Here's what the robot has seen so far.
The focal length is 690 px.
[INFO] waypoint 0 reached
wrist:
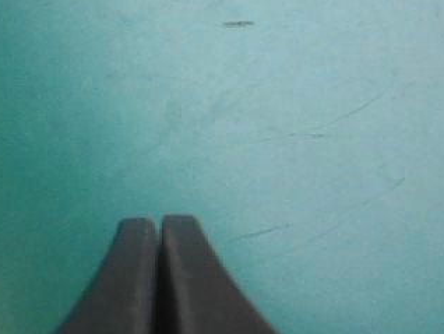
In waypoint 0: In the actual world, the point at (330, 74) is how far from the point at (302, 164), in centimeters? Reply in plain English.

My estimate is 2.9 centimetres.

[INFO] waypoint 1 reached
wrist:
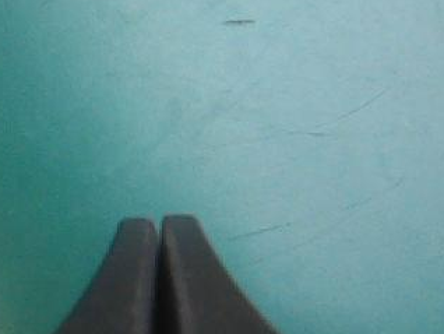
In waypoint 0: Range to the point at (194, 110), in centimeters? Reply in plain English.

Maybe 21.1 centimetres.

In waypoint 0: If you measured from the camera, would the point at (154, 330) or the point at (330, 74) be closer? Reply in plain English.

The point at (154, 330) sits closer.

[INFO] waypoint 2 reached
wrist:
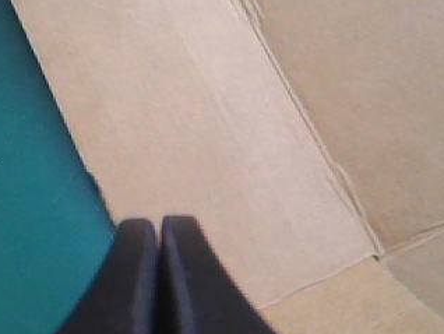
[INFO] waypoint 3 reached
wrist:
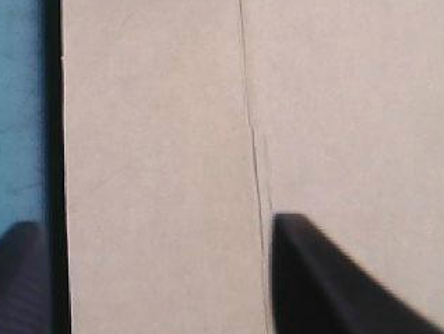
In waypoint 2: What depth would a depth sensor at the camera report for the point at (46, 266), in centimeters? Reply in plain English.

Roughly 31.9 centimetres from the viewpoint.

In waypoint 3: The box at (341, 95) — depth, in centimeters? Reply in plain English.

Approximately 37.8 centimetres.

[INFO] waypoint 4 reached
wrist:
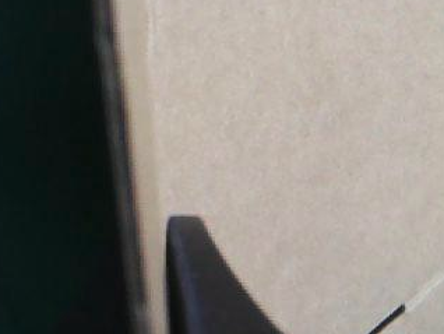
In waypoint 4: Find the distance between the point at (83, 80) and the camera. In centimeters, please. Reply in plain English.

Depth: 23.6 centimetres.

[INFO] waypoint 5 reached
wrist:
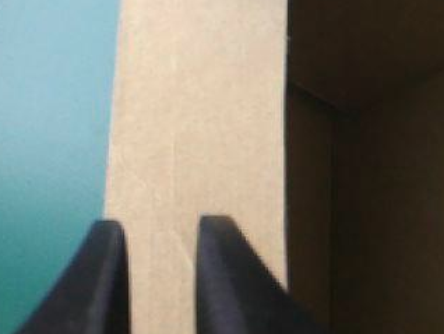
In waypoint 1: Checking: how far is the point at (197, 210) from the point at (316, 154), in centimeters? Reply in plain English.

It comes to 3.9 centimetres.

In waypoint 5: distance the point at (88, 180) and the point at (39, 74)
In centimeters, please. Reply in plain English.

13.0 centimetres

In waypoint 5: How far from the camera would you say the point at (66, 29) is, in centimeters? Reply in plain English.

60.7 centimetres, roughly.

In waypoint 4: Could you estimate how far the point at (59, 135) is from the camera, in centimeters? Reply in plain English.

I'd estimate 23.3 centimetres.

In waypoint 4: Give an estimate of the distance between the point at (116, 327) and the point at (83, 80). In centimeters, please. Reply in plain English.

16.3 centimetres or so.

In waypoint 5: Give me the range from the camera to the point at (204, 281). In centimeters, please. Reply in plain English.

The camera is 10.1 centimetres from the point at (204, 281).

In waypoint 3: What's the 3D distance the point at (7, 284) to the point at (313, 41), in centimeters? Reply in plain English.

It comes to 30.4 centimetres.

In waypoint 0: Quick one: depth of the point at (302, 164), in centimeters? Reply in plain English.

Looks like 21.1 centimetres.

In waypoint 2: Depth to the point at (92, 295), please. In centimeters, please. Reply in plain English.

The depth is 9.1 centimetres.

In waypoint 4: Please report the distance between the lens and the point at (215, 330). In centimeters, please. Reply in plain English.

Estimated at 8.4 centimetres.

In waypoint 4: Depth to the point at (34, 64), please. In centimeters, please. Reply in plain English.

I'd estimate 22.6 centimetres.

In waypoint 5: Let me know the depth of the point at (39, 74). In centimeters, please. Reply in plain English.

It's roughly 61.9 centimetres from the lens.

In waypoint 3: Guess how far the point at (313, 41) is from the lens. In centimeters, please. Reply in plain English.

37.4 centimetres.

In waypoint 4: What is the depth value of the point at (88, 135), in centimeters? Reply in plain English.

Roughly 23.9 centimetres from the viewpoint.

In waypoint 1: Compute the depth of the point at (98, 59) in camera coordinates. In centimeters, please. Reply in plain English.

The point at (98, 59) sits about 21.0 centimetres away.

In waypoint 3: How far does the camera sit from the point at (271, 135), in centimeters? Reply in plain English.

Around 35.5 centimetres.

